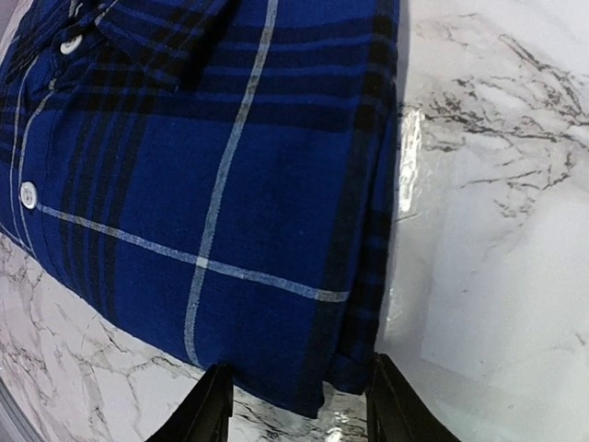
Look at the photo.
Operator: If the photo were rotated a quarter turn clockwise, would the navy plaid shirt at [197, 149] end up nearer the bottom or top?
Robot: top
Operator: If the arm reached for the image centre instead of the navy plaid shirt at [197, 149], which way would it be off from the navy plaid shirt at [197, 149], left or right?
Robot: right
